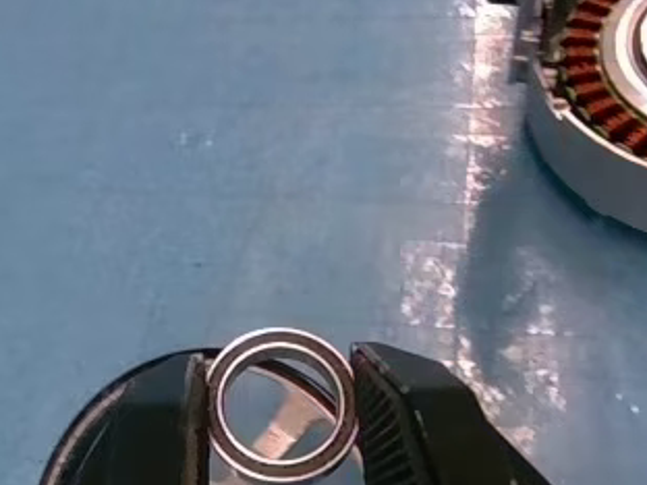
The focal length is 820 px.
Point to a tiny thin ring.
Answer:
[285, 403]

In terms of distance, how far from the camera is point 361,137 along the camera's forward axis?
231 mm

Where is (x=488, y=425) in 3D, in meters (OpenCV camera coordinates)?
(0.015, 0.018, 0.080)

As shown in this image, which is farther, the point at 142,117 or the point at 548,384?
the point at 142,117

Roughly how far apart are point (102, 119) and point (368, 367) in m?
0.171

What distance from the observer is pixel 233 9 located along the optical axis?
0.260 metres

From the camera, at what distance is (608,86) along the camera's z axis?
199mm

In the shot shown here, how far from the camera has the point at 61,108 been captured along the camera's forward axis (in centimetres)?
24.8

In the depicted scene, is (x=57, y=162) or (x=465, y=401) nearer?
(x=465, y=401)

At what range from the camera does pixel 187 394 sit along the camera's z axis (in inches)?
3.42

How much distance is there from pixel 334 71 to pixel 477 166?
0.173 ft

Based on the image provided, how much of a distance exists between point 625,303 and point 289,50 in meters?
0.119

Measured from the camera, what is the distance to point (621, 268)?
0.667ft

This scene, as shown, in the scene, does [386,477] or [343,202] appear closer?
[386,477]

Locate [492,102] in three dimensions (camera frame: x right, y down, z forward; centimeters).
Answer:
(4.5, -3.8, 23.1)

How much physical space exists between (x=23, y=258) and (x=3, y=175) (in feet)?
0.105

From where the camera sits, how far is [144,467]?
73 millimetres

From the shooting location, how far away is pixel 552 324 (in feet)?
0.648
